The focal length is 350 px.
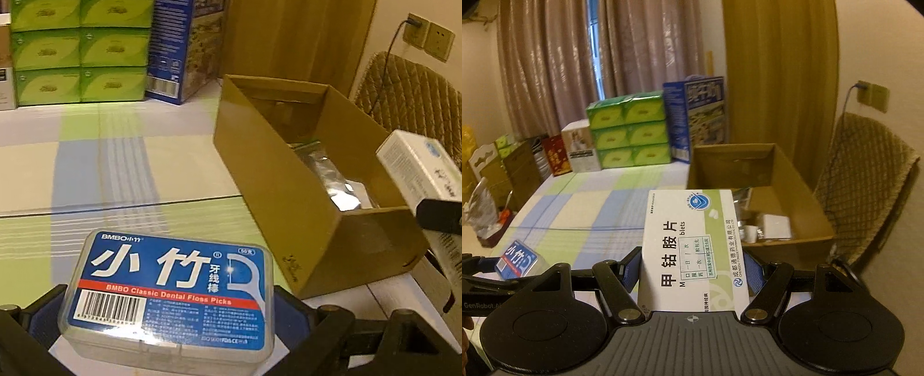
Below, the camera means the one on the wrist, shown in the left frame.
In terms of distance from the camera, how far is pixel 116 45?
583 mm

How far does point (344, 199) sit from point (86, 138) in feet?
1.41

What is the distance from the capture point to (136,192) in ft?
1.57

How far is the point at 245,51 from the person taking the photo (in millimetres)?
826

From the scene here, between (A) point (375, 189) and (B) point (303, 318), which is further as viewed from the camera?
(A) point (375, 189)

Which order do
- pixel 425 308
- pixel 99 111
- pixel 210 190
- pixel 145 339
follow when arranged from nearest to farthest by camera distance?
pixel 145 339, pixel 425 308, pixel 210 190, pixel 99 111

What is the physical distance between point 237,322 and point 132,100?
2.161 ft

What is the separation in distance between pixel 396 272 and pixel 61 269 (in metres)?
0.43

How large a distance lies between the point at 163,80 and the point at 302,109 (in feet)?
0.93

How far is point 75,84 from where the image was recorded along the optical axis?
608mm

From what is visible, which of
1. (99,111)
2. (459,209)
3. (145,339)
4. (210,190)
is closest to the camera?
(145,339)

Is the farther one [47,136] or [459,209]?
[47,136]

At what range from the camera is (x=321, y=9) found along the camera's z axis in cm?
80.9

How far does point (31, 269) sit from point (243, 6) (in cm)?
71.8

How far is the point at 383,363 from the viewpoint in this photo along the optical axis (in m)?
0.07

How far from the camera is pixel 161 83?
676 millimetres

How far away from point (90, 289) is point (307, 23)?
0.90 metres

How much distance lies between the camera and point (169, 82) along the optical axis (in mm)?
672

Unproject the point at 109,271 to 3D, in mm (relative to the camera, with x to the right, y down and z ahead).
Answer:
(-44, 31, 120)

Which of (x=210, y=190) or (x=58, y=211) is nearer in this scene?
(x=58, y=211)

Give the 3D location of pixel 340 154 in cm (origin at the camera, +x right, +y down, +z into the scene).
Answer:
(20.3, -6.3, 61.9)

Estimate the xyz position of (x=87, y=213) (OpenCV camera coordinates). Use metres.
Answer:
(-0.185, 0.032, 0.425)

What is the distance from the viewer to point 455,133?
76.9 centimetres
